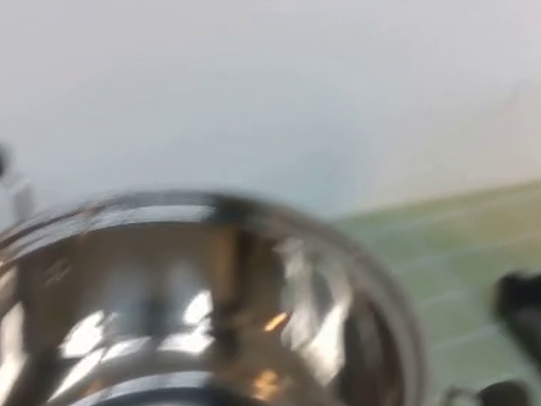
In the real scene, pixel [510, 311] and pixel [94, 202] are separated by 0.309 m, point to point.
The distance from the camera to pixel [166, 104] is 0.597 m.
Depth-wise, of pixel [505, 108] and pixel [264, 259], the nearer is pixel [264, 259].
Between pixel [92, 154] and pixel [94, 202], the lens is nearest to pixel [94, 202].
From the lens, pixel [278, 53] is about 0.602 m away.
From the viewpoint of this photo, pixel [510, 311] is 0.612 m away.
